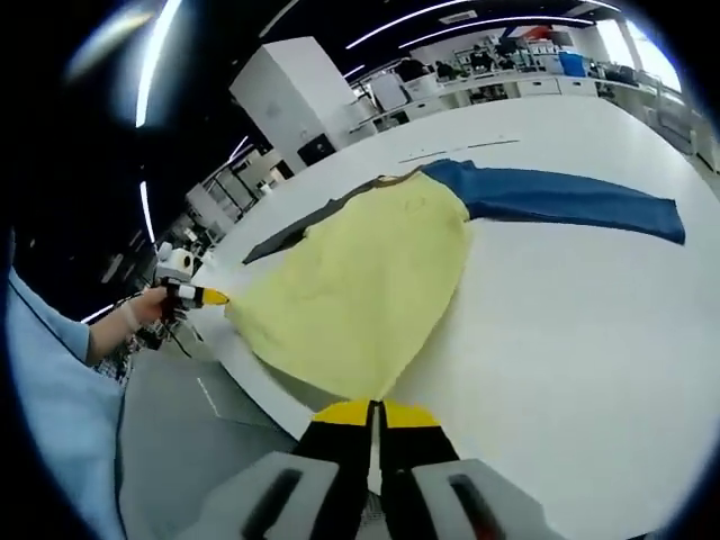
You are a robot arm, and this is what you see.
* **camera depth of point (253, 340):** 29.7cm.
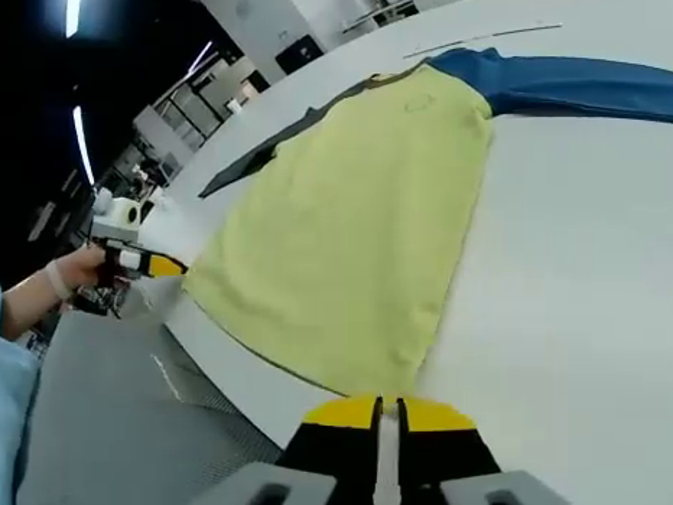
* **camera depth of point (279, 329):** 20.5cm.
